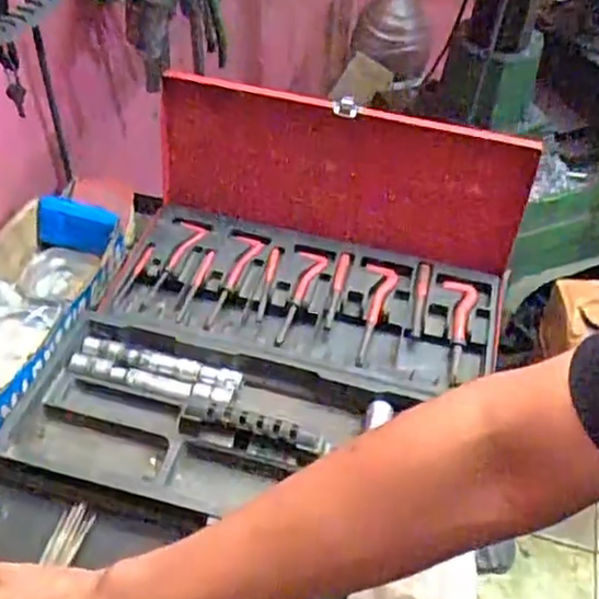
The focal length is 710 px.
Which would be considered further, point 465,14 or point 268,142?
point 465,14

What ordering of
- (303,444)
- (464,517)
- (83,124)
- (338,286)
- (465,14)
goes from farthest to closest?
(465,14) → (83,124) → (338,286) → (303,444) → (464,517)

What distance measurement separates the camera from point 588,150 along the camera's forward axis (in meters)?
1.159

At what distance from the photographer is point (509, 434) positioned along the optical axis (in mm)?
332

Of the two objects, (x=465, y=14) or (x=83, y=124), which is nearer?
(x=83, y=124)

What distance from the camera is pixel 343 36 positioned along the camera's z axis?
2.091 metres

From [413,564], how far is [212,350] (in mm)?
329

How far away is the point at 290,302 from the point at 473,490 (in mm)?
384

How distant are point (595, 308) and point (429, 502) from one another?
0.898m

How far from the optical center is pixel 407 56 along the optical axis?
78.25 inches

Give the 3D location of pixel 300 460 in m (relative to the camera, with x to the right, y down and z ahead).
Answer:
(0.001, 0.135, 0.606)

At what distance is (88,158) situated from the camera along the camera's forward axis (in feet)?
2.894

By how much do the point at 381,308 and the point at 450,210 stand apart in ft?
0.411

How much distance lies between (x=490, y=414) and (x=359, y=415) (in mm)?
302

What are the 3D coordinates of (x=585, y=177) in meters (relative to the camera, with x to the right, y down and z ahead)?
(0.480, -0.204, 1.176)

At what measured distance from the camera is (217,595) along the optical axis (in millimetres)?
396

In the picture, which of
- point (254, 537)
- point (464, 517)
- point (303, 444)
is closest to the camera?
point (464, 517)

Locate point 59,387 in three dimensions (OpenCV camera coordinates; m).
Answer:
(-0.208, 0.076, 0.631)

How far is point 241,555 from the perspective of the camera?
0.392m

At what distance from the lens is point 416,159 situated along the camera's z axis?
686 mm

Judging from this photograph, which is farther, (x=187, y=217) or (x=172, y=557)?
(x=187, y=217)

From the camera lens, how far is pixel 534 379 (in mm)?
339

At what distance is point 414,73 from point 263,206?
1488 mm
